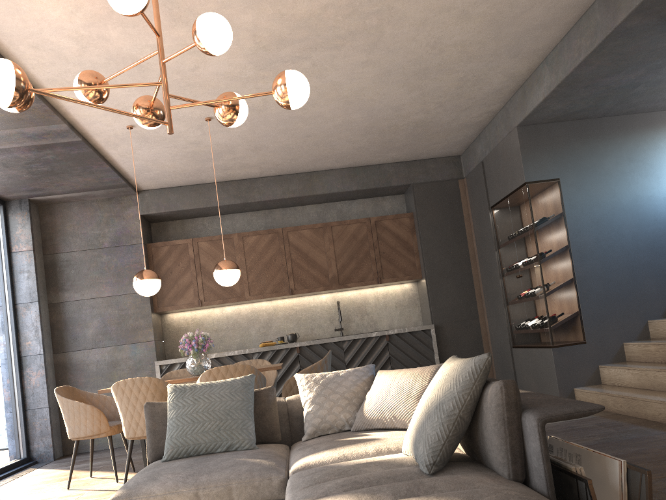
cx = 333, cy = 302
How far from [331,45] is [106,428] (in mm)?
3479

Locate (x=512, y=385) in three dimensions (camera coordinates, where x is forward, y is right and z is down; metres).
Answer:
(2.01, 0.63, 0.29)

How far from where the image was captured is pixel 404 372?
10.9ft

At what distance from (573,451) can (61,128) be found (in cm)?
467

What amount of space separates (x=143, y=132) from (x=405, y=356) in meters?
3.85

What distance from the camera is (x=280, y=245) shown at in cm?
726

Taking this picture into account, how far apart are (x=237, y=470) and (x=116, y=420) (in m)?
2.80

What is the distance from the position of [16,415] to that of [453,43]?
228 inches

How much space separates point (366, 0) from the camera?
3.71 meters

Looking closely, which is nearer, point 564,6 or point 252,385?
point 252,385

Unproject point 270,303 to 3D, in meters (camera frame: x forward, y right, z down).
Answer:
(7.54, -0.82, 0.01)

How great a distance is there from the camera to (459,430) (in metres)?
2.13

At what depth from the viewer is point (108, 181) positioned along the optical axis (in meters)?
6.43

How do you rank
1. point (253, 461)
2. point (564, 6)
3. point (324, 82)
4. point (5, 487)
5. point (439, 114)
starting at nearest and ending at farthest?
point (253, 461), point (564, 6), point (324, 82), point (5, 487), point (439, 114)

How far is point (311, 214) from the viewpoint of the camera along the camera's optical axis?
25.2 feet

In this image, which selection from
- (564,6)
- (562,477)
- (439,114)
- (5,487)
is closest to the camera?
(562,477)

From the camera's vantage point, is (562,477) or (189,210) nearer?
(562,477)

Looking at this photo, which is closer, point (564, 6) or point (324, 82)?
point (564, 6)

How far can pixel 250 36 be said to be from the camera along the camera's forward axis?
13.0 ft

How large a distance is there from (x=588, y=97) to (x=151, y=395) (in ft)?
14.7

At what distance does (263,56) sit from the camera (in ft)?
13.9

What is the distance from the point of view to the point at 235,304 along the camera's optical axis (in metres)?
7.45

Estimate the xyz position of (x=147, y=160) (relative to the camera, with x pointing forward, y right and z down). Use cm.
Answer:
(607, -195, -150)
